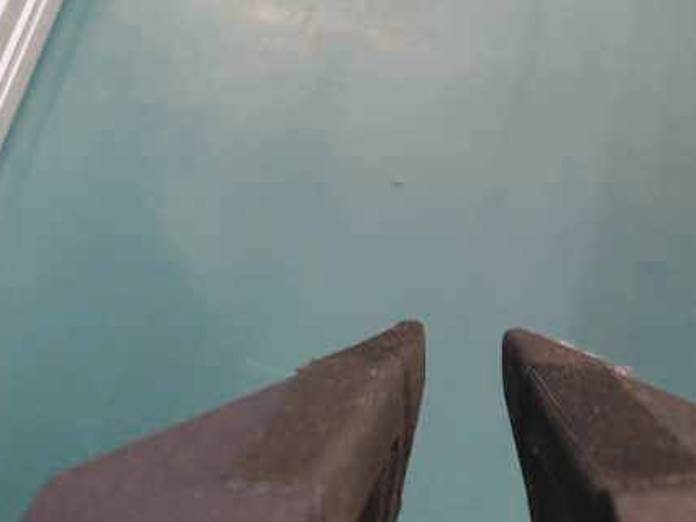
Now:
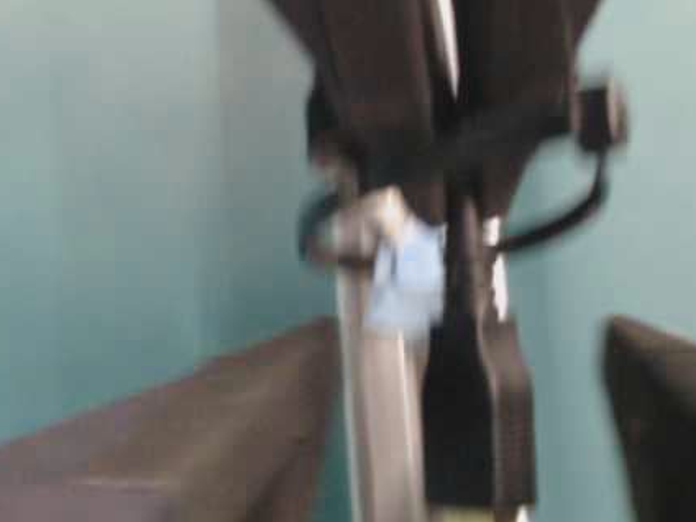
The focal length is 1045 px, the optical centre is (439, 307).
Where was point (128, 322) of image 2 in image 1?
[690, 252]
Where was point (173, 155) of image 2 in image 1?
out of view
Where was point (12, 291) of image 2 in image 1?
[615, 212]
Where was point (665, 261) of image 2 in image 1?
out of view
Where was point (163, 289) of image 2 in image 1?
out of view
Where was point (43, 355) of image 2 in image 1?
[629, 257]
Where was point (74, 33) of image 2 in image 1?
[683, 67]
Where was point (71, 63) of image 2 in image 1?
[678, 84]
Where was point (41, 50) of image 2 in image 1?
[660, 71]
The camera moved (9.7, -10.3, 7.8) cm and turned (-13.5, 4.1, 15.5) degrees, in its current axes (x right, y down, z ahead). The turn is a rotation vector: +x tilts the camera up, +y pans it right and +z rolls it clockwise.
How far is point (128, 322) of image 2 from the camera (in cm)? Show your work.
In image 1: (690, 252)
Lens distortion: small
With the camera's turn undone = (690, 252) rotated by (13.5, -4.1, -15.5) degrees = (564, -56)
Parallax in x = 564 - 128 = 436 px
Pixels from centre = 564 - 439 = 125 px
Depth = (focal length * move right - pixels from centre * move ahead) / parallax = (1045 * 9.7 - 125 * 7.8) / 436 = (10136.5 - 975) / 436 = 9161.5 / 436 = 21.0 cm
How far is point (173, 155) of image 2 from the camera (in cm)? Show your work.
In image 1: out of view, so can't triangulate
Estimated depth ≈ 21.5 cm
